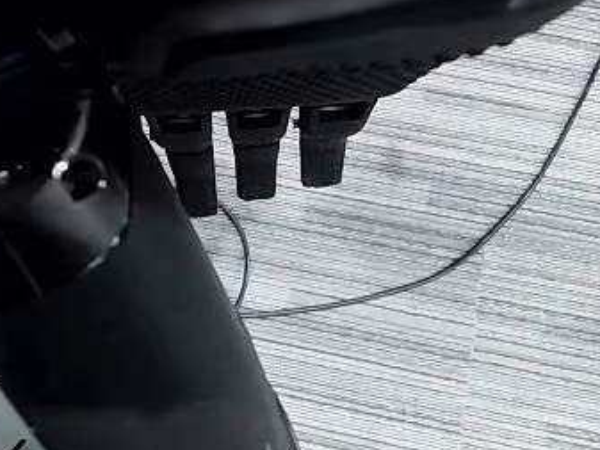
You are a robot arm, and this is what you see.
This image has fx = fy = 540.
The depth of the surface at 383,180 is 62.6 centimeters.
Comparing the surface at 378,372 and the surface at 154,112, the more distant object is the surface at 378,372.
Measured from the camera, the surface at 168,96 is 6.7 centimeters away.
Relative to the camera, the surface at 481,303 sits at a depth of 60.9 centimeters.
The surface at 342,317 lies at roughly 58.7 centimeters from the camera.
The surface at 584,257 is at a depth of 63.2 centimeters.
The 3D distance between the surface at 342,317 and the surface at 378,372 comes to 6.6 centimeters.
